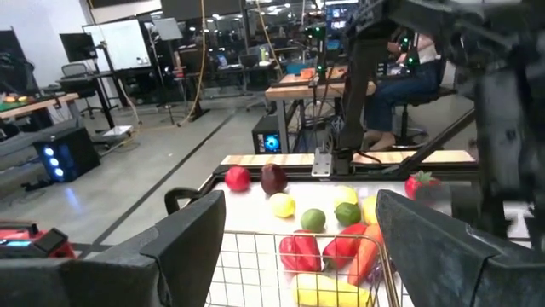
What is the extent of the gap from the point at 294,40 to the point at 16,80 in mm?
3298

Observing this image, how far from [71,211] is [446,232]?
2918 millimetres

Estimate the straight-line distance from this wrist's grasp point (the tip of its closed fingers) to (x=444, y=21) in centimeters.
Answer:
34.0

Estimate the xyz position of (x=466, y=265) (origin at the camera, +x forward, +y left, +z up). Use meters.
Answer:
(0.062, -0.044, -0.025)

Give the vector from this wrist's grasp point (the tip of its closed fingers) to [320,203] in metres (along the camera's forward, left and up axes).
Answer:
(0.554, -0.099, -0.095)

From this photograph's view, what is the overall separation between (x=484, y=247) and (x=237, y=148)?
319.2cm

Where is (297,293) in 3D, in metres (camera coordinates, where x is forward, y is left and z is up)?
(0.416, -0.034, -0.208)

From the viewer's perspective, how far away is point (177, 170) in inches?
111.31

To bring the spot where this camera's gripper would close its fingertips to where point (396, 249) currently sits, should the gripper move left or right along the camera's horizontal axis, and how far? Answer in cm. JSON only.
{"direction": "right", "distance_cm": 3.0}

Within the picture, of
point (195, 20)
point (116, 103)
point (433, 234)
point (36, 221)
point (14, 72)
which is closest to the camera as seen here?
point (433, 234)

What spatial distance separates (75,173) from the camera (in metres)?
2.907

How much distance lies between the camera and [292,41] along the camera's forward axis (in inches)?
145.97

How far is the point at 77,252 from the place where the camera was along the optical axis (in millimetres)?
1840

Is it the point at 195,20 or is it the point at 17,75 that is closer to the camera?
the point at 17,75

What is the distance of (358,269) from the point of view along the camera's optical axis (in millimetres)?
444

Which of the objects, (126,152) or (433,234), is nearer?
(433,234)

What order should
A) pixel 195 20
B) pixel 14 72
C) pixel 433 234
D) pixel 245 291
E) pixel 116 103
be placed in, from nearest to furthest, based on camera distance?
pixel 433 234, pixel 245 291, pixel 14 72, pixel 195 20, pixel 116 103

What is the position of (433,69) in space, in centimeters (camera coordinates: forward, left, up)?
(209.9, -121.0, 66.3)

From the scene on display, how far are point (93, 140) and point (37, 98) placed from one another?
2.541ft

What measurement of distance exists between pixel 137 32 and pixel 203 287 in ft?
16.819

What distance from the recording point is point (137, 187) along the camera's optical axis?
2612mm

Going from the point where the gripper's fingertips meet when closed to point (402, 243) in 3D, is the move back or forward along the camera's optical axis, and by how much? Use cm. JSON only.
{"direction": "back", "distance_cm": 2.2}

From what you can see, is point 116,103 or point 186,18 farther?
point 116,103

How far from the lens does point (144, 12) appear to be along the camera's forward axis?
4.428 meters

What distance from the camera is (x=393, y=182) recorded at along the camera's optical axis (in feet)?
2.286

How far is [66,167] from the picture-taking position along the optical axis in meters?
2.844

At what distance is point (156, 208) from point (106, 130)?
2356mm
